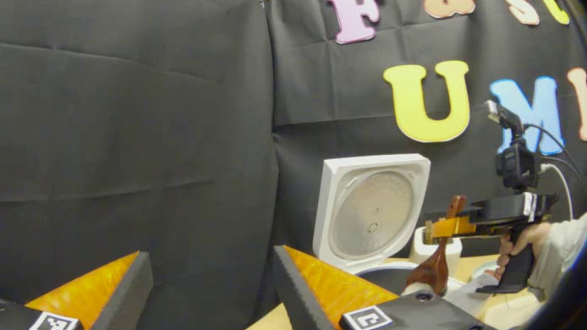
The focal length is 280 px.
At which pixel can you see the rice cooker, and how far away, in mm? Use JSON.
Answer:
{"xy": [381, 267], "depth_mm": 563}

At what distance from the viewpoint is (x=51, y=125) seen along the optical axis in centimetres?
41.5

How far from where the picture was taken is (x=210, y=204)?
94.0 cm

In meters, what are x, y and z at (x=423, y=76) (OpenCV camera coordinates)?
(0.545, -0.359, 0.940)

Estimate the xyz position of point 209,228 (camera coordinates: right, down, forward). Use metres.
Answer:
(-0.297, 0.275, 0.943)

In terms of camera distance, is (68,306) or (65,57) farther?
(65,57)

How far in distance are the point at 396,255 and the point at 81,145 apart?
1.136m

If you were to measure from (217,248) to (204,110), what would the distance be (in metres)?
0.602

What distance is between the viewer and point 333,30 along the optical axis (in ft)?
3.704

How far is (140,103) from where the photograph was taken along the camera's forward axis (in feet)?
2.135

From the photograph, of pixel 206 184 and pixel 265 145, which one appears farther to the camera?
pixel 265 145

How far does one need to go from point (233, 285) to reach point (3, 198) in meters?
0.968

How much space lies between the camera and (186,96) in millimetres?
815

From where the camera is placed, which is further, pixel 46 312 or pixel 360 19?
pixel 360 19

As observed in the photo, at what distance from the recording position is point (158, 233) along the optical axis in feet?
2.445

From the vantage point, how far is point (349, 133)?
3.643 ft

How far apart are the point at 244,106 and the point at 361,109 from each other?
497mm

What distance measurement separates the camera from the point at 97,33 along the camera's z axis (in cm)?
48.5
